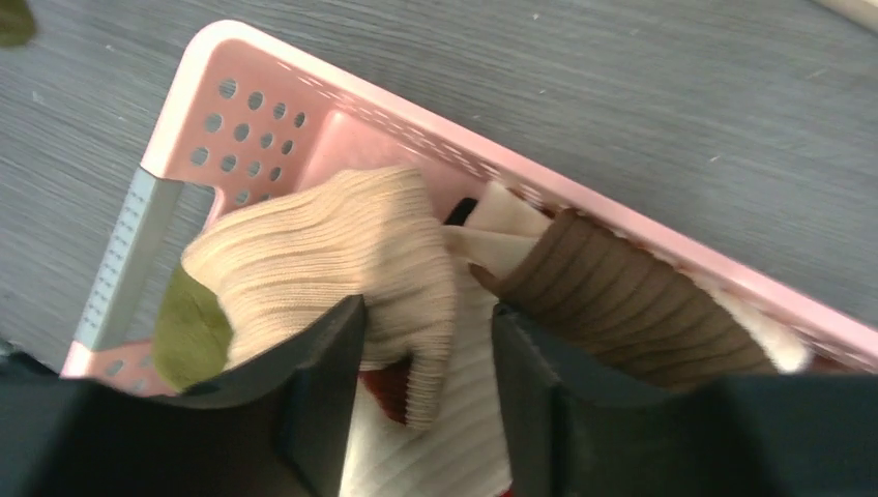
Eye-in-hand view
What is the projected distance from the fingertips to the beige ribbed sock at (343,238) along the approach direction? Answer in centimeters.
1.4 cm
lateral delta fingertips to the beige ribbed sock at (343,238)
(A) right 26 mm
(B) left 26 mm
B
